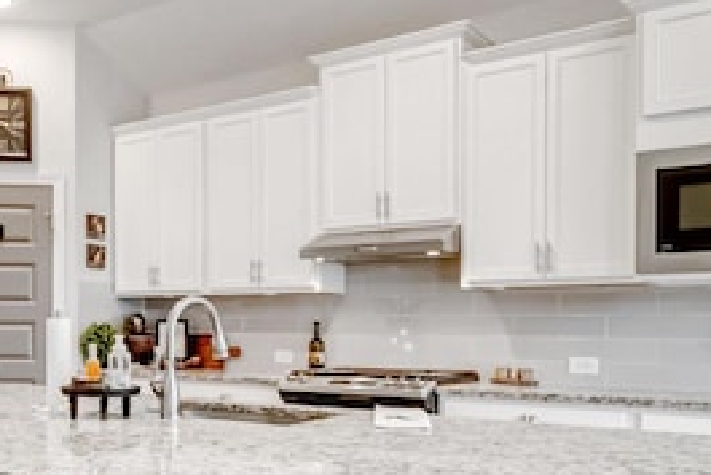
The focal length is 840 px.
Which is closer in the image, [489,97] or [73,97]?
[489,97]

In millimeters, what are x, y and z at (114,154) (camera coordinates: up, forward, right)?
(533, 5251, -1528)

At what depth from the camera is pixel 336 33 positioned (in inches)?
192

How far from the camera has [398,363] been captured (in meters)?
4.57

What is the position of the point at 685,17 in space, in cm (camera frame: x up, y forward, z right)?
(80, 370, 119)

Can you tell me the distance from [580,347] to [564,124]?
1.01 meters

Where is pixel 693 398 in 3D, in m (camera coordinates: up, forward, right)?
(-0.67, 3.71, 1.31)

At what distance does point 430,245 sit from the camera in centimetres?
416

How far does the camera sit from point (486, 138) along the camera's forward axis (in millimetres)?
4163

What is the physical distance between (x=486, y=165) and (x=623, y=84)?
612 millimetres

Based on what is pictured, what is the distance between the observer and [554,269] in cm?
397

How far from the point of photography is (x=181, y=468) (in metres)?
1.49

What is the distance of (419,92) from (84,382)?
2.54m

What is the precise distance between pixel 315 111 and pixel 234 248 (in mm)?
859

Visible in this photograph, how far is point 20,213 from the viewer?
190 inches

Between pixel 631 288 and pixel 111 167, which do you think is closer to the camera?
pixel 631 288

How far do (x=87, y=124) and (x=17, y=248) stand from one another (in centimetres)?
88

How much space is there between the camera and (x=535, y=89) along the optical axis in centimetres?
409

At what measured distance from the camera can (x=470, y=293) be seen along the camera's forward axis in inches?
176

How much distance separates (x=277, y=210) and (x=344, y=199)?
1.53ft
